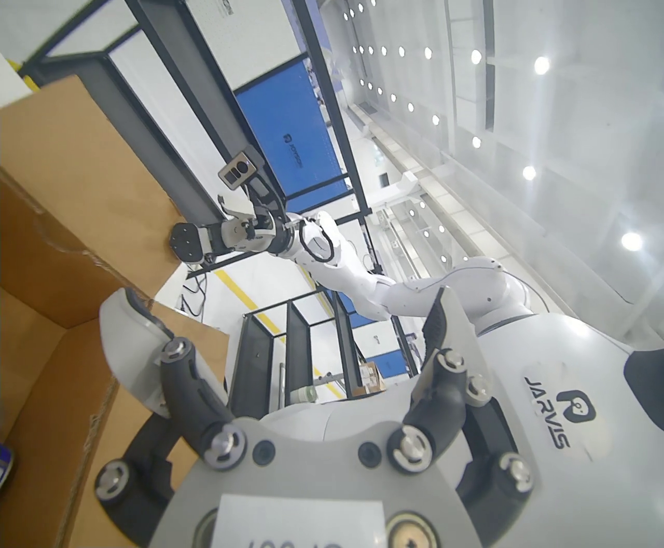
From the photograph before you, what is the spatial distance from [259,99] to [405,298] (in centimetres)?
274.3

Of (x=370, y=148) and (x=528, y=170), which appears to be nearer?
(x=528, y=170)

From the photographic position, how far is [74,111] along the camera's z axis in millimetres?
217

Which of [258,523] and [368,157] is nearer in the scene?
[258,523]

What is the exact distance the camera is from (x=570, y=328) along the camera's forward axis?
0.303 meters

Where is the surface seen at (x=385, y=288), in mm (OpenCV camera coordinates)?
(168, 25, 614)

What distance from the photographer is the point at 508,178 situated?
4.206 meters

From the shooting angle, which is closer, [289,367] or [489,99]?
[289,367]

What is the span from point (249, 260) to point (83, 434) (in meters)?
2.191

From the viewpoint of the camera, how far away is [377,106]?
5.845 m

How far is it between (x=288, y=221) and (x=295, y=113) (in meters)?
2.695

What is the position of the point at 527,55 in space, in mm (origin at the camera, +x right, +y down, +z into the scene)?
(2855, -3024, 2992)

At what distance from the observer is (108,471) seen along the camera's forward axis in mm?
64

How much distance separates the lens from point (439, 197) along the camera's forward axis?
5.250 meters

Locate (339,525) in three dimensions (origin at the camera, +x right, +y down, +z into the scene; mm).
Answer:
(4, 47, 45)

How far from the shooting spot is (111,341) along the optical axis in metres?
0.075

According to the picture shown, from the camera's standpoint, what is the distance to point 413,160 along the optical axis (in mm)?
5721

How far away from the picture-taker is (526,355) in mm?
280

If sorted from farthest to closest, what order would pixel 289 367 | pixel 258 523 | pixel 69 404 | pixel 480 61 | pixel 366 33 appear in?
pixel 366 33 → pixel 480 61 → pixel 289 367 → pixel 69 404 → pixel 258 523

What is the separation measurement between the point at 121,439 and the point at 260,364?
1639 millimetres

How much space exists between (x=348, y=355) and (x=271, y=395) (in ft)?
2.338

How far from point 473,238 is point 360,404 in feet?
17.511

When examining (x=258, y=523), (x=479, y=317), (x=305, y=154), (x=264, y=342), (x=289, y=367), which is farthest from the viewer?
(x=305, y=154)
